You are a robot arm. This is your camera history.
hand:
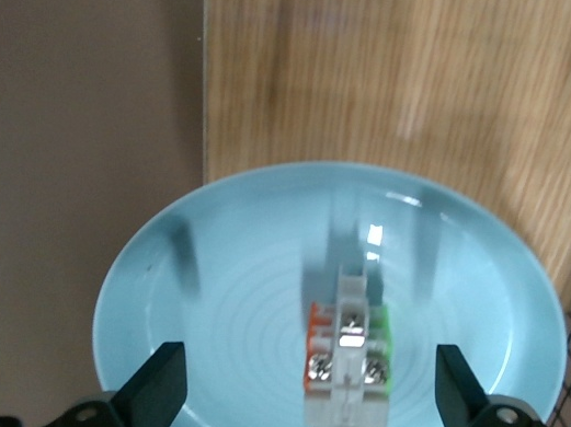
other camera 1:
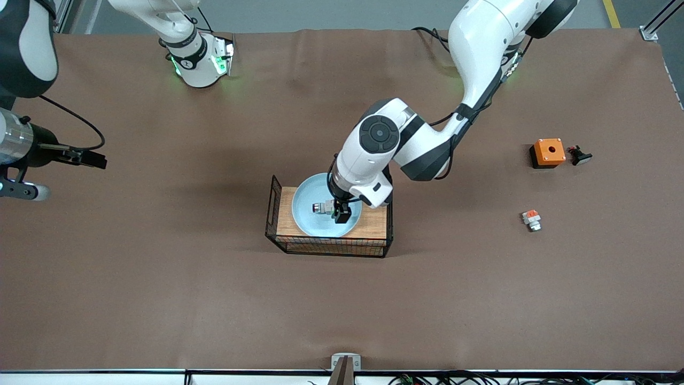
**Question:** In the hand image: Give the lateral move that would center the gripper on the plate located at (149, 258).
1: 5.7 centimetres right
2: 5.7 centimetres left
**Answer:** 2

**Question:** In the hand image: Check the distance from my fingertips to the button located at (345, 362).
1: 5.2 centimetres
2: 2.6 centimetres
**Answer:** 2

